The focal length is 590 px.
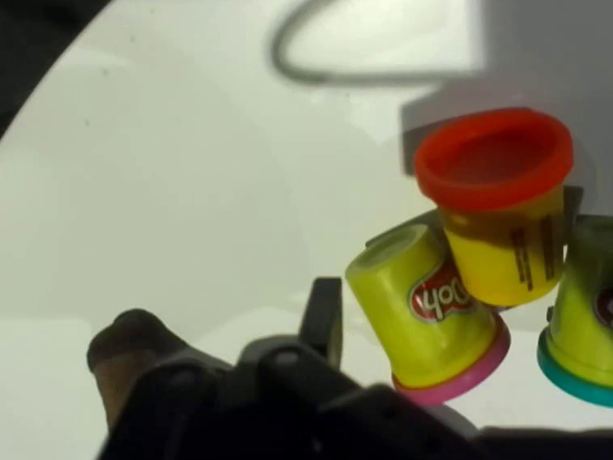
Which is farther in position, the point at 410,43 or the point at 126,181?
the point at 126,181

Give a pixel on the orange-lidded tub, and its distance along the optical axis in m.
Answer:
(505, 245), 0.184 m

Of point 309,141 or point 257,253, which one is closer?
point 309,141

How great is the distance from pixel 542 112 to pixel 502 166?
0.033m

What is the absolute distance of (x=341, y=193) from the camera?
0.788ft

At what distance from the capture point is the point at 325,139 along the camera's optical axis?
0.753ft

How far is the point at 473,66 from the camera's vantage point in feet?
0.653

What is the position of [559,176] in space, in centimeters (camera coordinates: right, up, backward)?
(7.6, 1.6, -17.1)

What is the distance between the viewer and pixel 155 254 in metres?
0.284

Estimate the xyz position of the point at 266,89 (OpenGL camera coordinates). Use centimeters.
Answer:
(-1.4, 5.3, -22.6)

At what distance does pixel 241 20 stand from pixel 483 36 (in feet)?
0.280

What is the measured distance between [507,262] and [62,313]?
23.0 cm

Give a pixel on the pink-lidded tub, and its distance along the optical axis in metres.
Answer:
(409,325), 0.214 metres

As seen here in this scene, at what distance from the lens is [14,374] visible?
0.357 metres

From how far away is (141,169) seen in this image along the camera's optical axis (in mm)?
260

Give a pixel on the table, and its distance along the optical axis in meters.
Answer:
(194, 188), 0.258 meters

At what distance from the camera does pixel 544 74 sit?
0.194 m

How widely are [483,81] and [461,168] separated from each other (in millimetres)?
35

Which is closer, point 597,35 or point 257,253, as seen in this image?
point 597,35

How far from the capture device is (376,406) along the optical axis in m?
0.093
